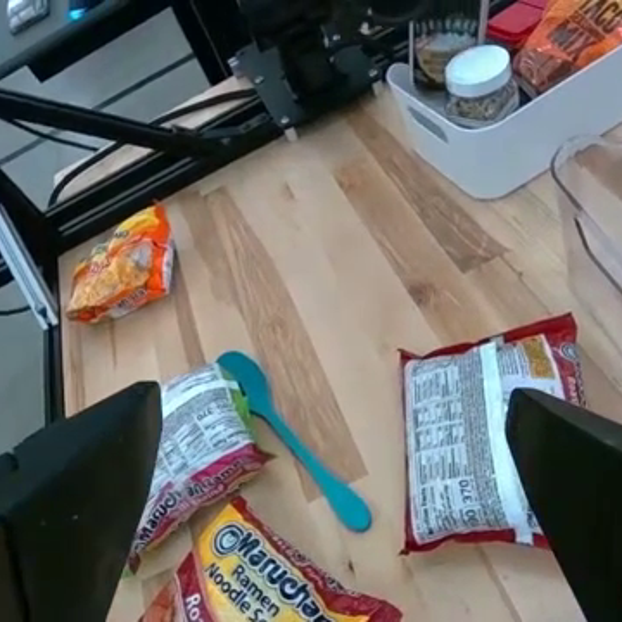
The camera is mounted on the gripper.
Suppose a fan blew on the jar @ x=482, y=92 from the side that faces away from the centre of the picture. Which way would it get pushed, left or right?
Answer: left
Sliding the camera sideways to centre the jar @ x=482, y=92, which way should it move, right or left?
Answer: right
